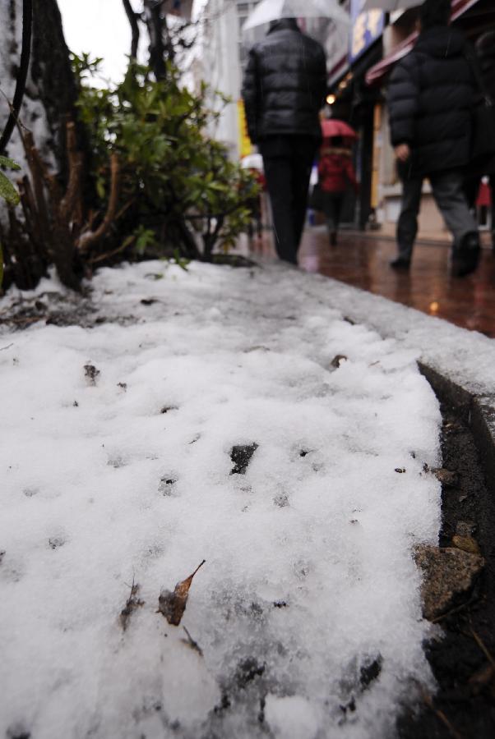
Q1. In this image, is the surface at (357,554) over 3.6 ft away from the camera? Yes or no?
A1. yes

Q2. Along the viewing direction, how far away is the black trousers at (288,189), in feet? Digits only.
A2. 13.5

Q3. I'm trying to figure out if the man in black jacket at (287,121) or the black shoe at (466,255) is closer to the camera. Which?
A3. black shoe

